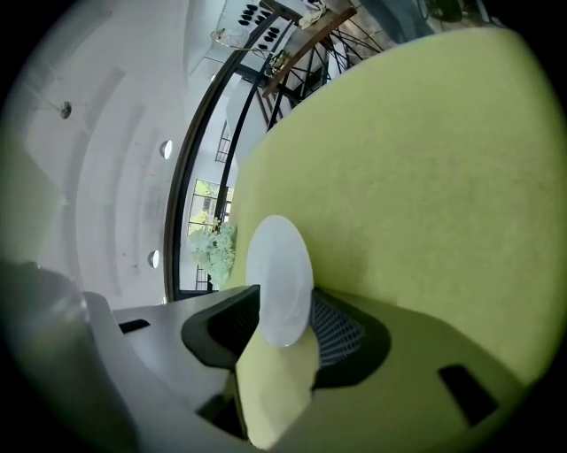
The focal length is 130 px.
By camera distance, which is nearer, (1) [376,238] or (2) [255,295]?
(1) [376,238]

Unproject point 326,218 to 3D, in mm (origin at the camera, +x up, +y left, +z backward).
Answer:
(4, -34, -106)

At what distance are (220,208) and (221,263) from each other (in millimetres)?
401

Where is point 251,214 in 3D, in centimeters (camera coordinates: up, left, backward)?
(1.7, 6.8, -26.3)

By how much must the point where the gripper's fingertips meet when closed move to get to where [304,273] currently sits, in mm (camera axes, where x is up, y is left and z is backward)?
(6, -25, -12)

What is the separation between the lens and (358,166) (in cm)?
8.7

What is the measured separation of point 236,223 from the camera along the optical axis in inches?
13.81

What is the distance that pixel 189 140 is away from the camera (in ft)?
1.54

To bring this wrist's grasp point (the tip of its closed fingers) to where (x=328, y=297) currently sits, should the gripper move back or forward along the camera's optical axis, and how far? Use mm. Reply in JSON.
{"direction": "back", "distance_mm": 26}

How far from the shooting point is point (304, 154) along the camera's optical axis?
0.473 feet

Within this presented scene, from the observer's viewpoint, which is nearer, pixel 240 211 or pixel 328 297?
pixel 328 297

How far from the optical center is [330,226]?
0.332 feet

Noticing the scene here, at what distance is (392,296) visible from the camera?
0.184 ft

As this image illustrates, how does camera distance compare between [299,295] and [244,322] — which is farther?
[299,295]

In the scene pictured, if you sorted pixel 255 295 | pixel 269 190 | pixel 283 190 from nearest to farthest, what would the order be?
pixel 255 295, pixel 283 190, pixel 269 190

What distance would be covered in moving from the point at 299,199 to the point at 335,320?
0.11 metres

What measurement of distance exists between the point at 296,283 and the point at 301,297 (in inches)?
0.51

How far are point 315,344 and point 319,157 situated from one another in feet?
0.58

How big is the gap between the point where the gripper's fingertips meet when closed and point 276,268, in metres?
0.02

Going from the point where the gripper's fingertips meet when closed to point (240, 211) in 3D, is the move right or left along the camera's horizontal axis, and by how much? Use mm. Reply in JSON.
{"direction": "left", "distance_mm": 109}

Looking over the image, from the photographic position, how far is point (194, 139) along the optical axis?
1.588 ft

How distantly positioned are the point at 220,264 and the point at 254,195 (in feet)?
0.66

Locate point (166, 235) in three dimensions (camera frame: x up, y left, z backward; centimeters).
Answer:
(-5.7, 52.6, -47.5)

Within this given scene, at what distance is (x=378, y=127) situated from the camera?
0.07 metres

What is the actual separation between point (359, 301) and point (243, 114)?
0.87 m

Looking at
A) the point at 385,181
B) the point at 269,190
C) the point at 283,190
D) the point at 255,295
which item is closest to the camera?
the point at 385,181

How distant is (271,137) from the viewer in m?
0.25
